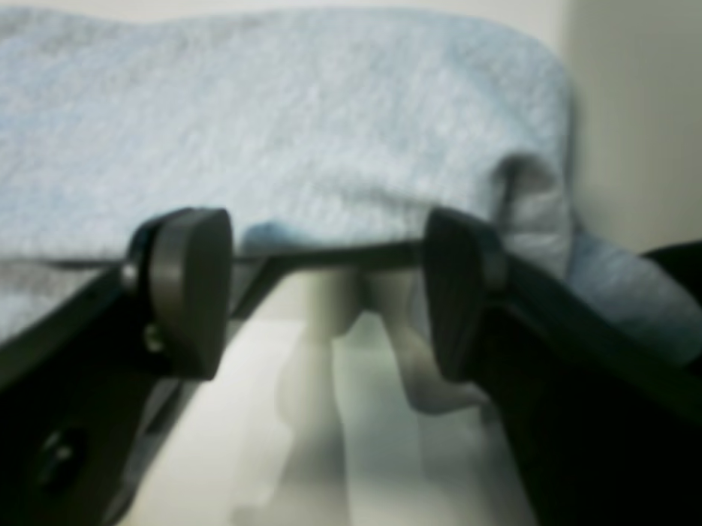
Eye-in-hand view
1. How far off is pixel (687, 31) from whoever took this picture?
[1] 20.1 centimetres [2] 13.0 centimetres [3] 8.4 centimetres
1
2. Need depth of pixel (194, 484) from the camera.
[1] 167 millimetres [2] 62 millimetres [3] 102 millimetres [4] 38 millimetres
1
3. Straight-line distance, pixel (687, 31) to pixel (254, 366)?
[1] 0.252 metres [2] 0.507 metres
1
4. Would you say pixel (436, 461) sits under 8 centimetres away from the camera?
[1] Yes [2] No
2
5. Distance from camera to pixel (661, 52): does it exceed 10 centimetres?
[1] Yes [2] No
1
